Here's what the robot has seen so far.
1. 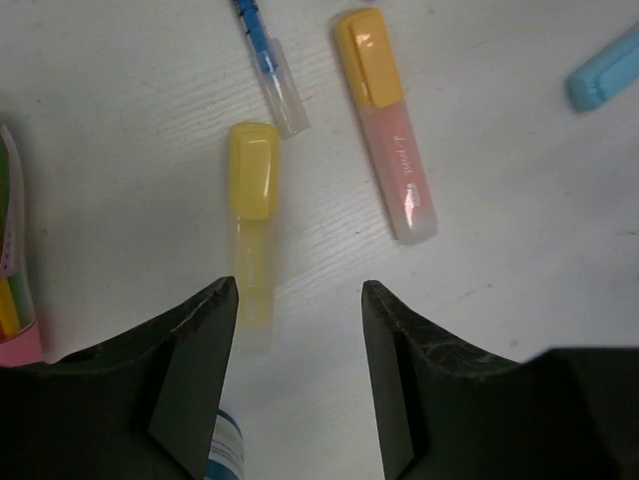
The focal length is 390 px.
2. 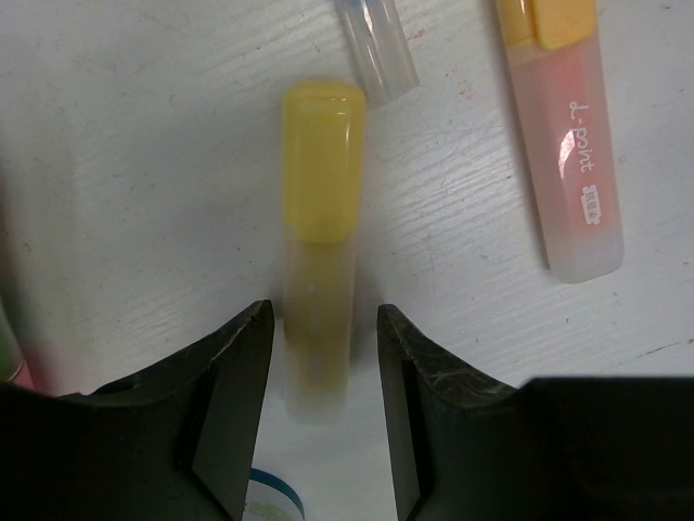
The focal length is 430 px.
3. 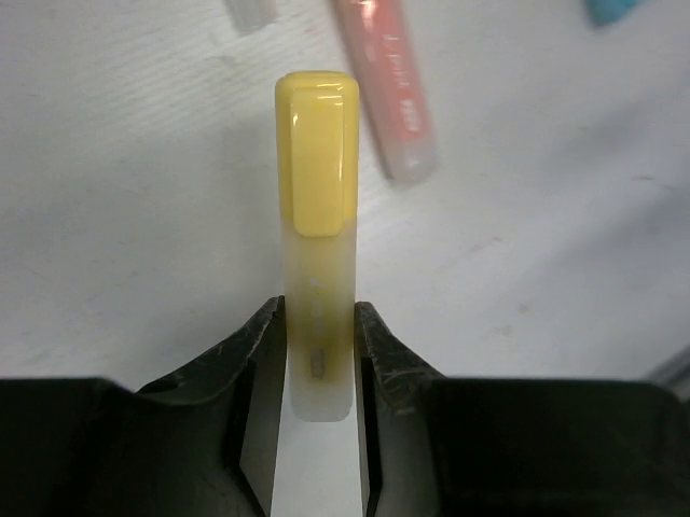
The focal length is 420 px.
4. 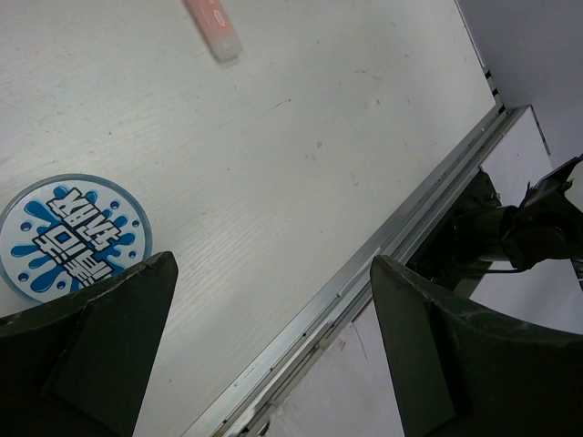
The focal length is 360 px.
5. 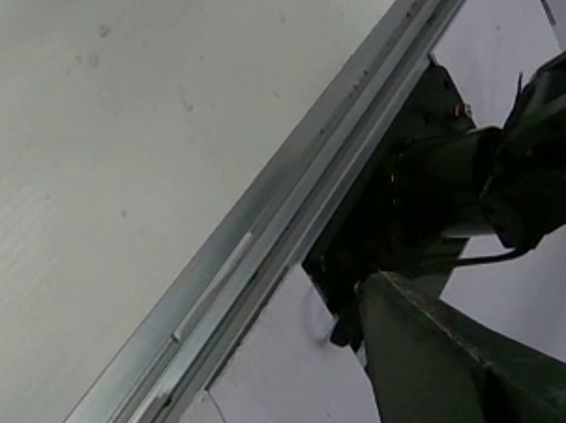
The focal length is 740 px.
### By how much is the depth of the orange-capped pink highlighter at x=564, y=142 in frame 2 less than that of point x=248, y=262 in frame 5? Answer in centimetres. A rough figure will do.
25 cm

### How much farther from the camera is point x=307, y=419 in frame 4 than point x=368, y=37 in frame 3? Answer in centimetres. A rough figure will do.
13 cm

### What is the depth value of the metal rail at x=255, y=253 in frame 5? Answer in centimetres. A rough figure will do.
38 cm

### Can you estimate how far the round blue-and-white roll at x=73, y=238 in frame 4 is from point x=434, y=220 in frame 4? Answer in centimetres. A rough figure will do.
37 cm

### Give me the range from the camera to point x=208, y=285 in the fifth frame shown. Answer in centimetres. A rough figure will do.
35 cm

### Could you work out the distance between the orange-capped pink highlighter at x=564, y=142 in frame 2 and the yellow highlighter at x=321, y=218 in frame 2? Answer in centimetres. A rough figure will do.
7 cm

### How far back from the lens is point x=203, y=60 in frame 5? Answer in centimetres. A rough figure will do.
36 cm

